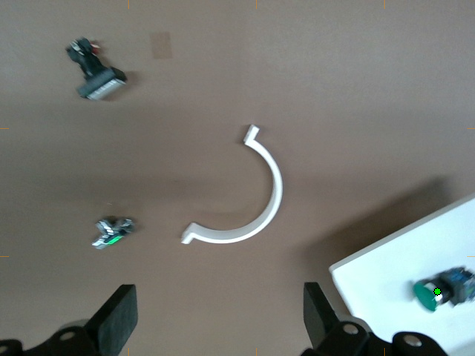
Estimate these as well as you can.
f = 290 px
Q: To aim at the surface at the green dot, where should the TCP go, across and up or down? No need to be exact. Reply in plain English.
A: The lateral and vertical move bringing the gripper in line with the surface at the green dot is 285 millimeters right and 111 millimeters down.
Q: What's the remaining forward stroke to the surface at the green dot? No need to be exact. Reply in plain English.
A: In the gripper's forward direction, the gap from the tips to the surface at the green dot measures 224 millimeters.
